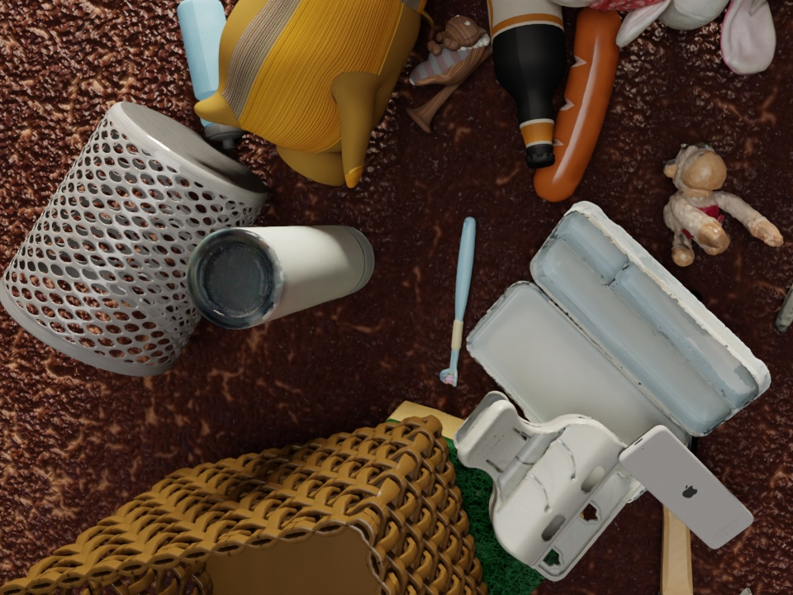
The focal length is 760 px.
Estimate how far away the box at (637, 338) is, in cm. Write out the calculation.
Edge pixels: (545, 238), (733, 415)
True size across the line of sight ≈ 21.5 cm
Size in the image = √((733 − 545)² + (415 − 238)²) = 258 px
Distance = focal length × true size / size in the image = 760 × 21.5 / 258 = 63.3 cm
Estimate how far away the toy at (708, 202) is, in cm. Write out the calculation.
Edge pixels: (695, 144), (719, 254)
True size across the line of sight ≈ 9.2 cm
Size in the image = √((719 − 695)² + (254 − 144)²) = 113 px
Distance = focal length × true size / size in the image = 760 × 9.2 / 113 = 61.9 cm
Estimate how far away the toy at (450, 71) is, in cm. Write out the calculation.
Edge pixels: (477, 24), (407, 113)
True size across the line of sight ≈ 9.6 cm
Size in the image = √((477 − 407)² + (113 − 24)²) = 113 px
Distance = focal length × true size / size in the image = 760 × 9.6 / 113 = 64.6 cm
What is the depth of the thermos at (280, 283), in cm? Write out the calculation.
Edge pixels: (187, 280), (373, 270)
True size across the line of sight ≈ 14.5 cm
Size in the image = √((373 − 187)² + (280 − 270)²) = 186 px
Distance = focal length × true size / size in the image = 760 × 14.5 / 186 = 59.2 cm
